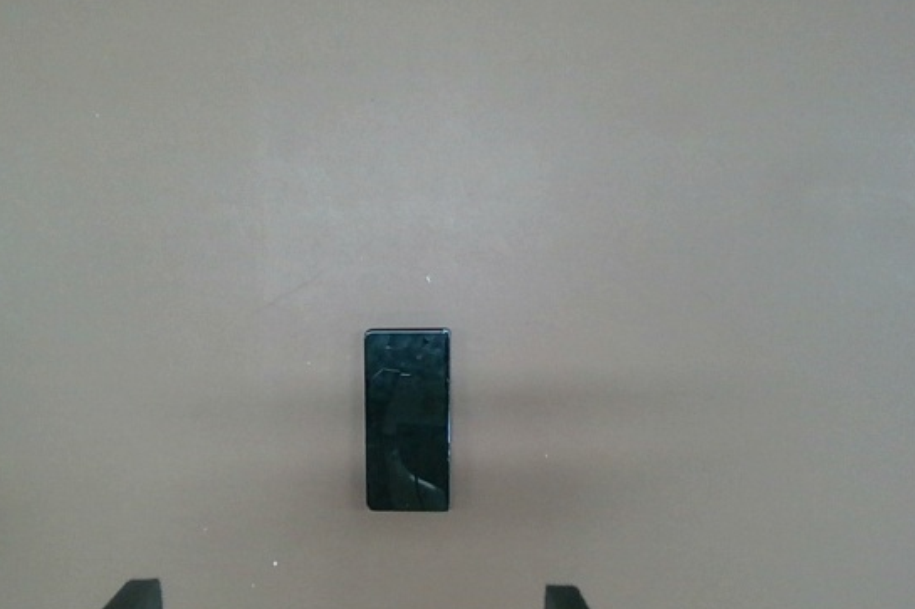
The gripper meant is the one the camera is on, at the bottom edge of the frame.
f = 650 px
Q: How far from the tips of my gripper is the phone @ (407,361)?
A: 38.5 cm
